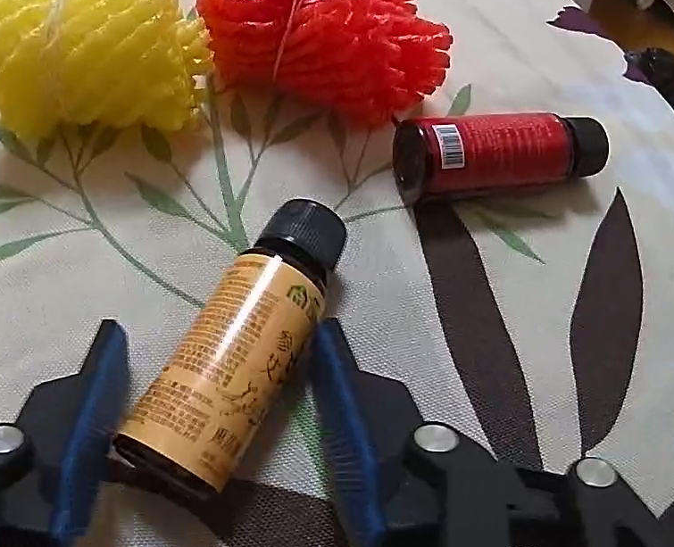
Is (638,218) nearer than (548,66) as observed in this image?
Yes

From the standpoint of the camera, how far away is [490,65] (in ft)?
0.655

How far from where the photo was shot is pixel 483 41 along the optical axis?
0.209 m

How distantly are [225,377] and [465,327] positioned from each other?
6.5 cm

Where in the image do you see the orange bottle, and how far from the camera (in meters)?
[234, 365], 0.103 meters

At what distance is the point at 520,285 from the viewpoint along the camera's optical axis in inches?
5.79

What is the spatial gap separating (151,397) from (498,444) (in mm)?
79

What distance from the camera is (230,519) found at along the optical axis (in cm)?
10.6

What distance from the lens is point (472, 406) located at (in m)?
0.127

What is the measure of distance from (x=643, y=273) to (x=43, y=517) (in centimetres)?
16.8

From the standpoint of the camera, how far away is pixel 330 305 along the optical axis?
0.447 feet

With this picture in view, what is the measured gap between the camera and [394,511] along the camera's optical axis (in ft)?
0.243

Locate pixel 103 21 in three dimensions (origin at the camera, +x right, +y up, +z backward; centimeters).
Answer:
(-6.0, 6.6, -12.4)

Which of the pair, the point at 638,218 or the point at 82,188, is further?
the point at 638,218

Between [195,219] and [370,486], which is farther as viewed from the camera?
[195,219]

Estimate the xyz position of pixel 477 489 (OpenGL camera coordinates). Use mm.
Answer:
(21, -32, -75)

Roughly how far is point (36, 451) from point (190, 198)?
0.089 metres

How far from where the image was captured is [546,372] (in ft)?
0.440
